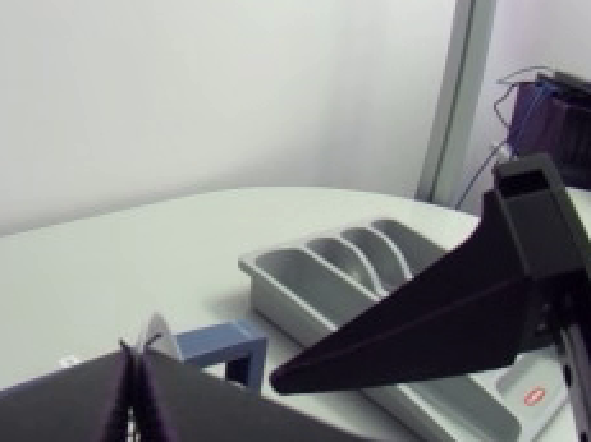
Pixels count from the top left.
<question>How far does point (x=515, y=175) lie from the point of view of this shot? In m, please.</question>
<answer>0.180 metres</answer>
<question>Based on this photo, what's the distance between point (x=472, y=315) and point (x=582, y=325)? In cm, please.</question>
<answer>3.1 centimetres</answer>
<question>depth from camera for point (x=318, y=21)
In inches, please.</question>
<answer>39.6 inches</answer>
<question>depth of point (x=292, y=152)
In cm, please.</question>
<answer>109.1 centimetres</answer>
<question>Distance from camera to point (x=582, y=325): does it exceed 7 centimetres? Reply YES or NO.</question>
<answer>YES</answer>
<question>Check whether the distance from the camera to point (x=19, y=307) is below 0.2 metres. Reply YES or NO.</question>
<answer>NO</answer>
